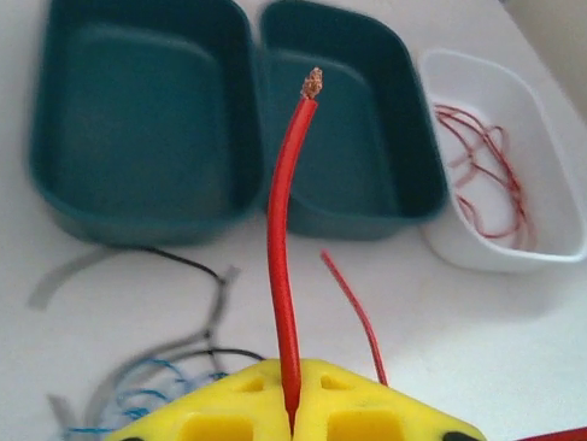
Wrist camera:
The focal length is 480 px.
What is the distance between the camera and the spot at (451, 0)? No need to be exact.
70 cm.
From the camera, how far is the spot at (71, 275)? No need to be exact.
33 cm.
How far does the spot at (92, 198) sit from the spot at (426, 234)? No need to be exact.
30 cm.
